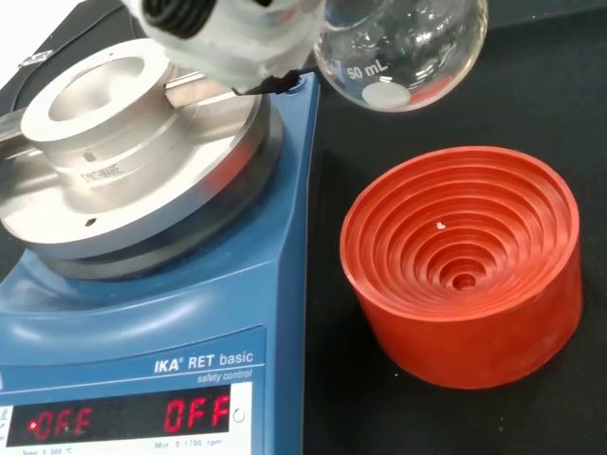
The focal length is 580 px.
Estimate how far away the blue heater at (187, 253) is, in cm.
26.1
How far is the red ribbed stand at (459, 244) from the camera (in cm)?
25.6
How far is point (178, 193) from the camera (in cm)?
24.0
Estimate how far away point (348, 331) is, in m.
0.276
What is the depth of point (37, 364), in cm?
25.1
